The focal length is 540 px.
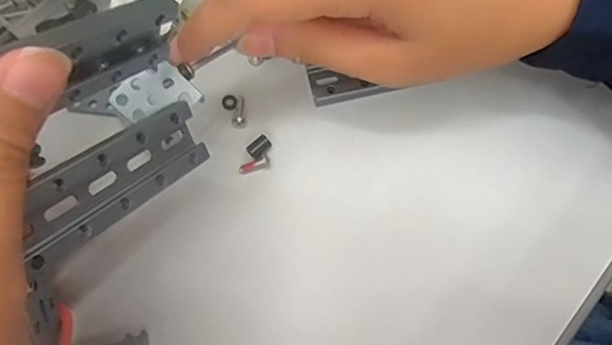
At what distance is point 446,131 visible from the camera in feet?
0.819

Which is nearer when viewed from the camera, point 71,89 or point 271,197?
point 71,89

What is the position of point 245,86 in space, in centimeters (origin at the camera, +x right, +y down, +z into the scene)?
(-2.9, -4.0, 25.4)

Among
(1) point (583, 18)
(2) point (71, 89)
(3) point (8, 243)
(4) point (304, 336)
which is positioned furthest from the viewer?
(4) point (304, 336)

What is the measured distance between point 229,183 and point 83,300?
7.8 centimetres

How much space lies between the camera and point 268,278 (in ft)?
0.752

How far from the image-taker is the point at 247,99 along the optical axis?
252mm

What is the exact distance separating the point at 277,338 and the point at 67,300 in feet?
0.290

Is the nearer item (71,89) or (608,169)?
(71,89)

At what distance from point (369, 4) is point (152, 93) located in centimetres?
8.6

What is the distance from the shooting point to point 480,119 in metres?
0.250

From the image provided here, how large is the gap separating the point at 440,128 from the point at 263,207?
90 mm

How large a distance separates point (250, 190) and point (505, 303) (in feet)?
0.396

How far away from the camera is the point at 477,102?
0.825 feet

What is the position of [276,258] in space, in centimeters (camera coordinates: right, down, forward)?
(-1.3, 3.7, 23.2)

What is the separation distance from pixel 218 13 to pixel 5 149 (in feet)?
0.278

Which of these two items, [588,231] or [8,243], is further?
[588,231]

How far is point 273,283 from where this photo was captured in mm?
229

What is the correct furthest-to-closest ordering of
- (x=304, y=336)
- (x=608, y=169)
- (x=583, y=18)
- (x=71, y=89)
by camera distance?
(x=608, y=169)
(x=304, y=336)
(x=583, y=18)
(x=71, y=89)

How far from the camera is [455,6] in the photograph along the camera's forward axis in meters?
0.182

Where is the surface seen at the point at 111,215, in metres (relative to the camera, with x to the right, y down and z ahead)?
(-0.062, 0.014, 0.171)

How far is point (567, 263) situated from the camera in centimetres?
23.7

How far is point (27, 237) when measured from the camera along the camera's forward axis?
15.5cm
